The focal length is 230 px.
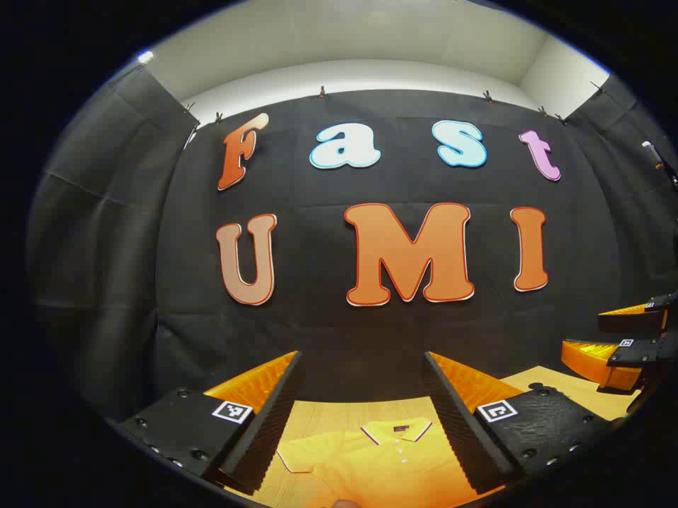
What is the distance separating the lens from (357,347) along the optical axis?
0.611 metres

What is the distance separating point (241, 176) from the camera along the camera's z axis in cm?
75.5

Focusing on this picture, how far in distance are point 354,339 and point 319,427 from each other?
0.329 meters

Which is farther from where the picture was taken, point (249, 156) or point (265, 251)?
point (249, 156)

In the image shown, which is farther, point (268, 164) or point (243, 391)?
point (268, 164)

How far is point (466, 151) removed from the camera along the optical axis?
2.084ft

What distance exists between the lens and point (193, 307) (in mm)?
671

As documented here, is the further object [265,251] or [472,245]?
[265,251]

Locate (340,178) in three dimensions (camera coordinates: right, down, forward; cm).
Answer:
(-0.1, -27.0, 68.0)

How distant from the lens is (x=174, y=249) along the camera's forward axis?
0.697 meters

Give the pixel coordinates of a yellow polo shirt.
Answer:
(377, 466)

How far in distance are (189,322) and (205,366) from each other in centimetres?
19.2

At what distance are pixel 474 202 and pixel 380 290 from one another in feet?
1.426

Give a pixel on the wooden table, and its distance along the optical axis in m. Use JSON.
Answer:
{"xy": [334, 416], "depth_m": 0.507}

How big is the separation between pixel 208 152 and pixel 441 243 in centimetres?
106.2

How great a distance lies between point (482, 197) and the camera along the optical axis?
603 millimetres

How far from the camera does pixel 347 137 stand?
2.334ft

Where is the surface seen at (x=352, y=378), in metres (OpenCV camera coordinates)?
(0.033, 0.439, 0.604)

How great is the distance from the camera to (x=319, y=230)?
2.159 feet
